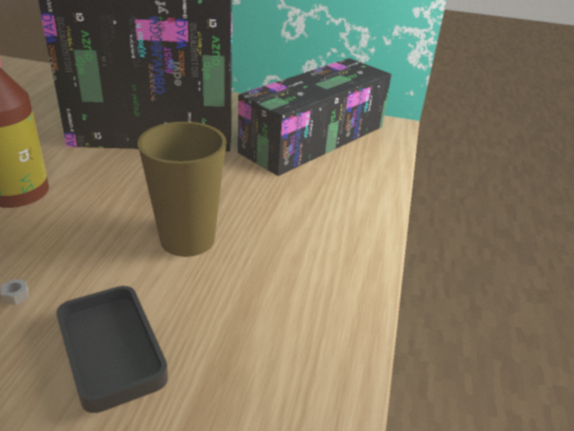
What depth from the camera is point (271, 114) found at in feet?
1.990

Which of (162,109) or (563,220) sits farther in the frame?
(563,220)

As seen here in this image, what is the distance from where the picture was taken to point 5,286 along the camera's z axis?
45.4cm

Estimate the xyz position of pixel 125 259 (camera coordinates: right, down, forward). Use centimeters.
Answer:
(-14.9, 4.0, 50.7)

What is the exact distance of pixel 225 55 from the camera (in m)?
0.609

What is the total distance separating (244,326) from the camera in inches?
17.70

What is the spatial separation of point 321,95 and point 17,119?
323mm

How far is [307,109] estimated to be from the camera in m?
0.622

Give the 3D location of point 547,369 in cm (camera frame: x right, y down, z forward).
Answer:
(73.2, 43.2, 156.4)

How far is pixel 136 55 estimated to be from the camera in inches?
23.79

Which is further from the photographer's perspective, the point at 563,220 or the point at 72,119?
the point at 563,220

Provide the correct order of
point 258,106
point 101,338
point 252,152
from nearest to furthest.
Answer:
point 101,338, point 258,106, point 252,152

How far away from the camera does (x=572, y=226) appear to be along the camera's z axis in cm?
214.7

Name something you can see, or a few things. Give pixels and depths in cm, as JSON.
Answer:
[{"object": "box", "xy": [311, 113], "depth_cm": 63.1}, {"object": "nut", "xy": [14, 291], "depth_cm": 46.4}, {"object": "tray", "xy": [110, 349], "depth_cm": 41.8}, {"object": "cup", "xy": [184, 183], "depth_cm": 45.8}]

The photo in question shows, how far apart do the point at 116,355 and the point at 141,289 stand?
0.075 meters

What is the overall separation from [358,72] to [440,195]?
1652 millimetres

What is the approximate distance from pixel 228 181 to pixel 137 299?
0.703ft

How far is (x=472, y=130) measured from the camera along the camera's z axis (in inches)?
109.32
